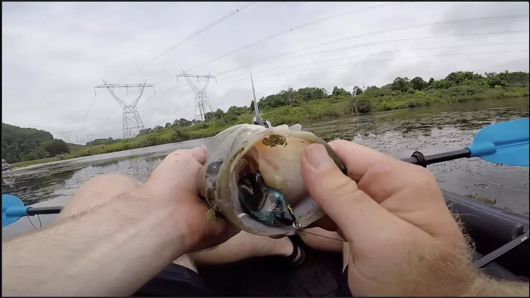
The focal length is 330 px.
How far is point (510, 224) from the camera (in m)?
0.778
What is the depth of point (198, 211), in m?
0.627
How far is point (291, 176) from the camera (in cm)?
56.3
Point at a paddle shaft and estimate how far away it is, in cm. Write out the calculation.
Position in the image: (415, 158)
Endpoints: (27, 212), (469, 152)
Size in pixels = √((469 - 27)² + (212 - 152)²) = 446 px
Real size ≈ 135.0 cm
Distance from the camera = focal length · real size / size in pixels = 330 · 135.0 / 446 = 99.9 cm
